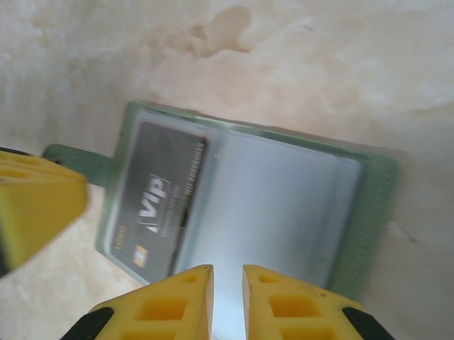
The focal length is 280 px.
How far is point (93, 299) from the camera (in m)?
0.195
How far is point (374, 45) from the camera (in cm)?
11.2
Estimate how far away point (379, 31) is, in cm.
11.1
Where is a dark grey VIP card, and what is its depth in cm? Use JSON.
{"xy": [164, 166], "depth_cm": 15.6}
